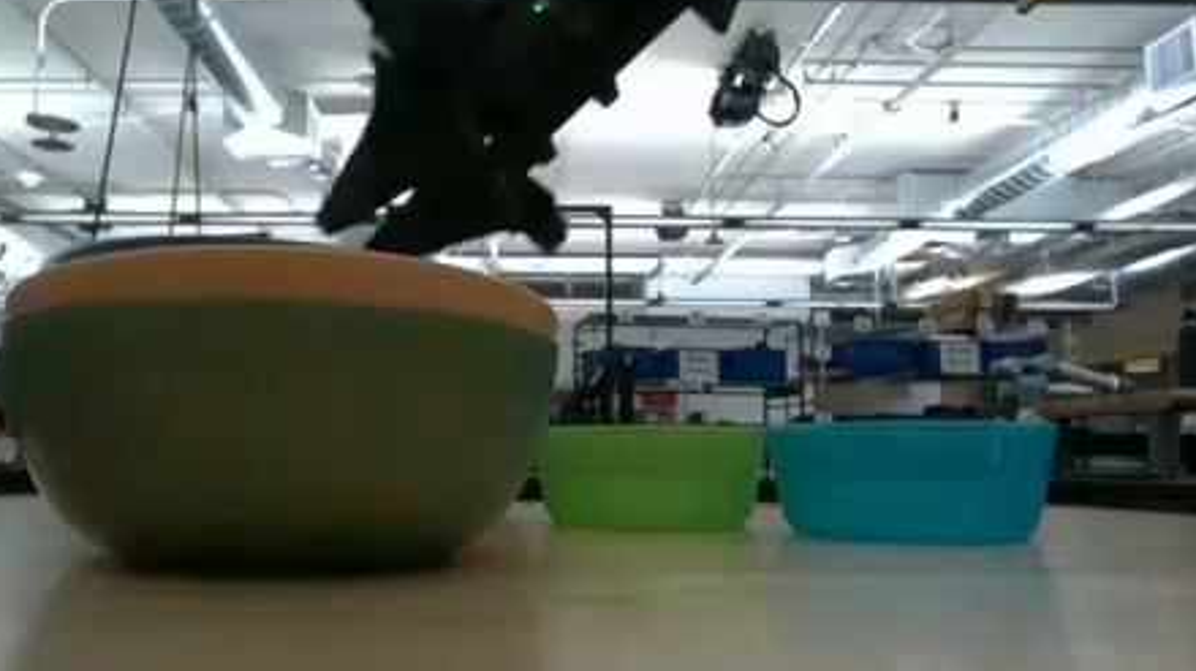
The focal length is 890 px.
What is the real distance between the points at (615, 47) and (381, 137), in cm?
11.3
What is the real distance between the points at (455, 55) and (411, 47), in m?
0.042
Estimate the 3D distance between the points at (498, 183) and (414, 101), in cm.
7.9
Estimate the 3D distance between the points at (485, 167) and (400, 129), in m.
0.061
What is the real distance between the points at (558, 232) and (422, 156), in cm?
11.4
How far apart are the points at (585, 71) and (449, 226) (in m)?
0.094
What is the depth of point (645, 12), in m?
0.398
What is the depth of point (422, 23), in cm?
31.9
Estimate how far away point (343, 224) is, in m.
0.388
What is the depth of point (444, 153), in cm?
37.3
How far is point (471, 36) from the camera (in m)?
0.334
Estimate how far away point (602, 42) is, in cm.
39.0
